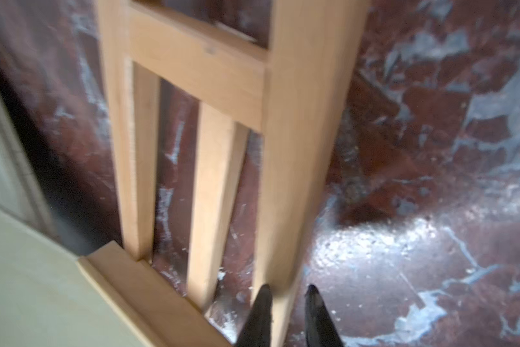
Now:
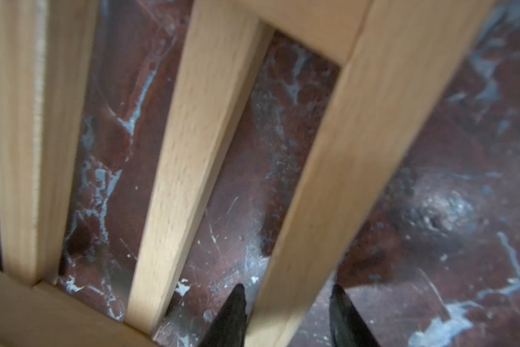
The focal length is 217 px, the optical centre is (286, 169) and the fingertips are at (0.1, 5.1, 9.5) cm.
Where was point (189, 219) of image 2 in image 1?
[216, 224]
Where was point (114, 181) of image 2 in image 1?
[169, 196]
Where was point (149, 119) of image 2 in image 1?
[184, 153]
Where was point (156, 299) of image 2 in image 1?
[203, 283]
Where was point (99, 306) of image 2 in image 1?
[170, 283]
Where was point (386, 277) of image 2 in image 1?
[363, 267]
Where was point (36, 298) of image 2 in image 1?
[139, 269]
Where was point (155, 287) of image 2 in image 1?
[202, 275]
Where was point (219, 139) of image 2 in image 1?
[226, 173]
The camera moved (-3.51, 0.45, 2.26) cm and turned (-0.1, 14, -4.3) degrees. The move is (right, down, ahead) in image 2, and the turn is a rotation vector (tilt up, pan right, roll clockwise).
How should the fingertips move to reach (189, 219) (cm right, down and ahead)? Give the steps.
In image 1: (216, 224)
Lens distortion: small
With the camera's turn undone = (216, 224) rotated by (0.1, -14, 4.3) degrees = (146, 222)
Parallax in x = 146 - 189 = -43 px
Pixels from centre = 146 - 286 = -140 px
Depth = (focal length * move right - pixels from centre * move ahead) / parallax = (217 * (-3.51) - (-140) * 2.26) / (-43) = (-761.67 - (-316.4)) / (-43) = -445.27 / (-43) = 10.4 cm
Right of the camera ≈ -4.7 cm
Down from the camera ≈ 2.2 cm
Offset = (right, down, depth) - fingertips = (-4.7, 2.2, 10.4) - (0.1, 5.1, 9.5) = (-4.8, -2.9, 0.9) cm
Between the fingers? no
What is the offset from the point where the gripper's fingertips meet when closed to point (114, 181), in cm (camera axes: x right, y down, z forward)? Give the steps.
In image 1: (169, 196)
Lens distortion: small
With the camera's turn undone = (169, 196) rotated by (0.1, -14, 4.3) degrees = (86, 188)
Parallax in x = 86 - 114 = -28 px
Pixels from centre = 86 - 286 = -200 px
Depth = (focal length * move right - pixels from centre * move ahead) / parallax = (217 * (-3.51) - (-200) * 2.26) / (-28) = (-761.67 - (-452)) / (-28) = -309.67 / (-28) = 11.1 cm
Right of the camera = (x - centre x) * depth / focal length = (114 - 286) * 11.1 / 217 = -8.8 cm
Down from the camera = (y - centre y) * depth / focal length = (181 - 169) * 11.1 / 217 = 0.6 cm
Offset = (right, down, depth) - fingertips = (-8.8, 0.6, 11.1) - (0.1, 5.1, 9.5) = (-8.9, -4.5, 1.6) cm
Between the fingers? no
